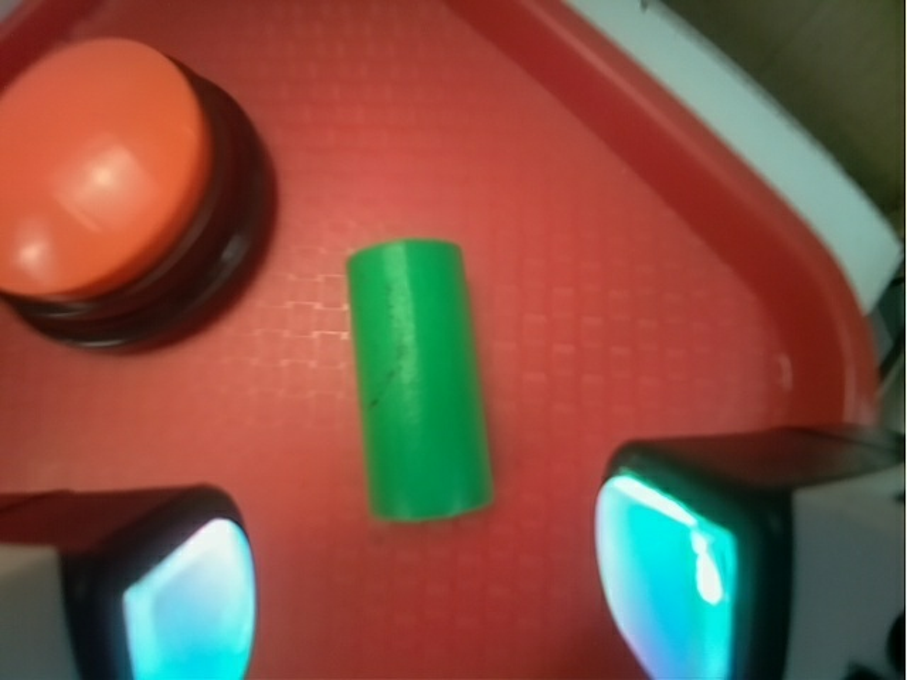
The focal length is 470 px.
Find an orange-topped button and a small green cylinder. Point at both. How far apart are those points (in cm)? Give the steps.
Orange-topped button: at (105, 135), depth ≈ 10.9 cm
Small green cylinder: at (420, 393), depth ≈ 10.7 cm
Difference in the image plane ≈ 10.0 cm
Depth difference = 10.9 − 10.7 = 0.2 cm
Total distance = √(difference in the image plane² + depth difference²) = √(10.0² + 0.2²) = 10.0 cm
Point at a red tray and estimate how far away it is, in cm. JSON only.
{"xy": [656, 298], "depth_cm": 13.7}
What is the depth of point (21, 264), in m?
0.105
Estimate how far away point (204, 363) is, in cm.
13.4
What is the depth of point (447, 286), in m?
0.114
